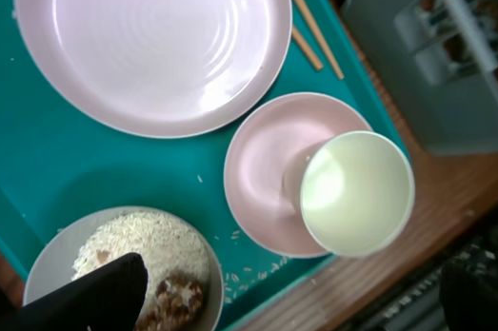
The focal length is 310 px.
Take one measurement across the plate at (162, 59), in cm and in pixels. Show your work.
Physical span ≈ 16.8 cm
Edge pixels: (36, 63), (282, 63)
Span in the image = 282 - 36 = 246 px
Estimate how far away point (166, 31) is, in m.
0.24
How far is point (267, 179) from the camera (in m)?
0.26
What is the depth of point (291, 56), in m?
0.26
